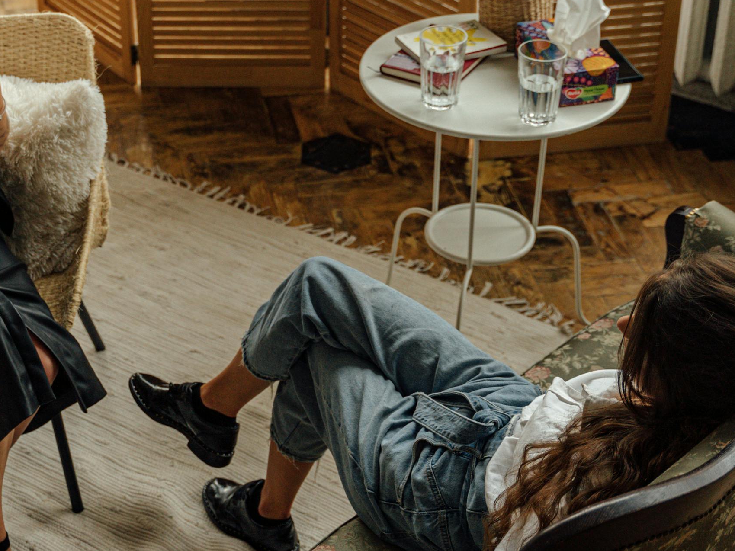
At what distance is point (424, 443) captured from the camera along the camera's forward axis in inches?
80.2

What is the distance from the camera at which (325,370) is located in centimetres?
221

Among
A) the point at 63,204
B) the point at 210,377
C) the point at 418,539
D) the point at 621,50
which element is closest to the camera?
the point at 418,539

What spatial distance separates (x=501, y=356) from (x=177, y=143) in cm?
122

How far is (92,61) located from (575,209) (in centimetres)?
138

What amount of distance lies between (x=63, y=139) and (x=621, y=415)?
1254 mm

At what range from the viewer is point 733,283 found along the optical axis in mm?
1690

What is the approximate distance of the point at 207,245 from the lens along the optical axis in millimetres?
3459

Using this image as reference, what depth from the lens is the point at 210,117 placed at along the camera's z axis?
13.1ft

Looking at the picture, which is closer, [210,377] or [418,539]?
[418,539]

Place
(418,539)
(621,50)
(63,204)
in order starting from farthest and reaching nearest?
(621,50)
(63,204)
(418,539)

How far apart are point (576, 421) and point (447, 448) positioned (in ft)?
0.80

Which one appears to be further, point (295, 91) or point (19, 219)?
point (295, 91)

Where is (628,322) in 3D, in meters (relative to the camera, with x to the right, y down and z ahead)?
(0.33, 0.06, 1.85)

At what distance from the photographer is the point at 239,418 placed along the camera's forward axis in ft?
9.77

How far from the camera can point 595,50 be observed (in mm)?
2944

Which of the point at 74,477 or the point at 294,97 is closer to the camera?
the point at 74,477

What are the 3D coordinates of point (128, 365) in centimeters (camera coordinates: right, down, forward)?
(-52, 20, 309)

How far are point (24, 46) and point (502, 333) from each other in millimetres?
1202

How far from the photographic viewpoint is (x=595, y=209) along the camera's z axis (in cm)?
364

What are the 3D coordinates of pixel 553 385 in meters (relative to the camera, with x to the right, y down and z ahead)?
(0.25, 0.15, 1.99)

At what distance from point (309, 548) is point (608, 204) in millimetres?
1388

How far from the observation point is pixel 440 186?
146 inches
